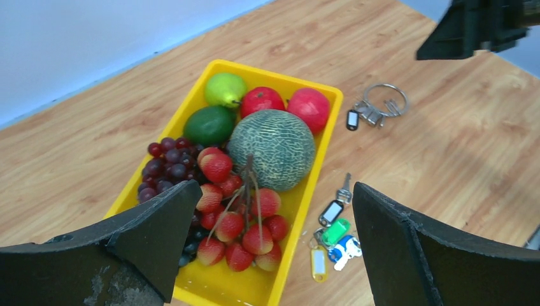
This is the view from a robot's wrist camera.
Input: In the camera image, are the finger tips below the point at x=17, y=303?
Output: No
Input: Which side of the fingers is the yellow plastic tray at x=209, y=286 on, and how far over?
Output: 3.4 inches left
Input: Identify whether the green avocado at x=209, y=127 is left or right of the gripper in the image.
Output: Left
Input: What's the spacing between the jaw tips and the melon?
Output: 7.8 inches
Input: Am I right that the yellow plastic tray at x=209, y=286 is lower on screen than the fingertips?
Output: Yes
